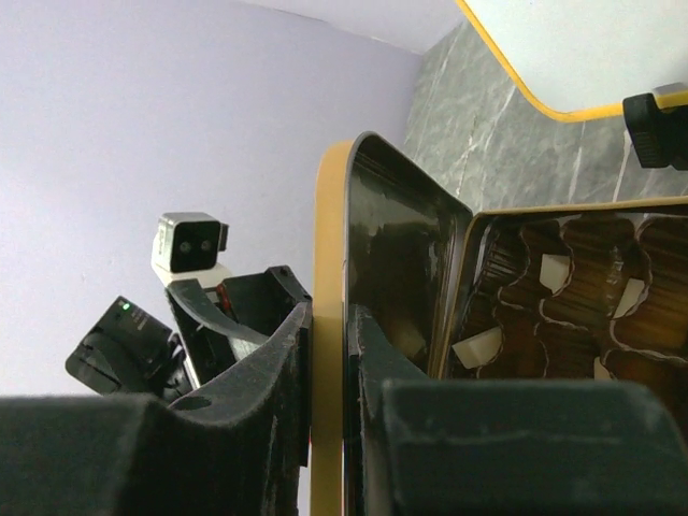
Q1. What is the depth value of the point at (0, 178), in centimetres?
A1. Measured from the camera, the point at (0, 178) is 67.7 centimetres away.

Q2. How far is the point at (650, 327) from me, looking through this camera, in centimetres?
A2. The point at (650, 327) is at a depth of 16.2 centimetres.

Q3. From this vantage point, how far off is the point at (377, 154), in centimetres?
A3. From the lens, the point at (377, 154) is about 16.3 centimetres away.

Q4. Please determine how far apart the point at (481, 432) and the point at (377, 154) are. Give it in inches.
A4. Measured in 3D, the distance from the point at (481, 432) to the point at (377, 154) is 5.5 inches.

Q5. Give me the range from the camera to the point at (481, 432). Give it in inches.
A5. From the viewpoint of this photo, the point at (481, 432) is 1.3 inches away.

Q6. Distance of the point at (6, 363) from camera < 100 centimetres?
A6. Yes.

